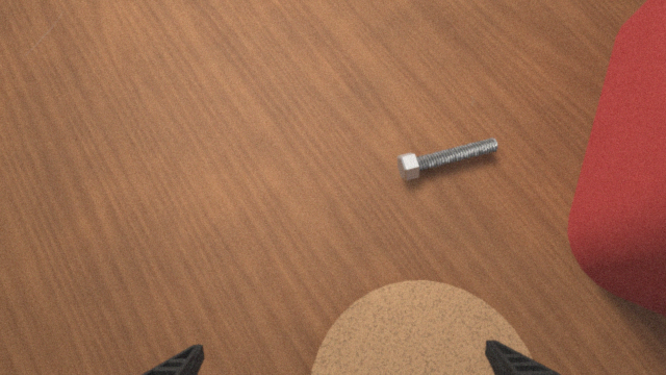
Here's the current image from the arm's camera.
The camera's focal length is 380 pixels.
please estimate depth for the bolt at pixel <447, 156> Answer: Close to 20.1 centimeters.
Give the 3D distance separating the bolt at pixel <447, 156> and the point at <520, 225>. Answer: roughly 5.1 centimeters
how far apart the point at <83, 344> and the point at <590, 341> Answer: Straight line: 23.8 centimeters.
Could you estimate how far the point at <506, 176> is from the camera? Answer: It's roughly 20.7 centimeters from the lens.
Tell me the distance between the point at <310, 223> and the point at <119, 347>. Answer: ~10.6 centimeters
Has the point at <83, 344> got more than 25 centimeters of space between it and the camera? Write 1 for yes and 0 for no. Answer: 0
Estimate the camera's range to the point at <310, 223>. Answer: 19.9 centimeters, roughly.
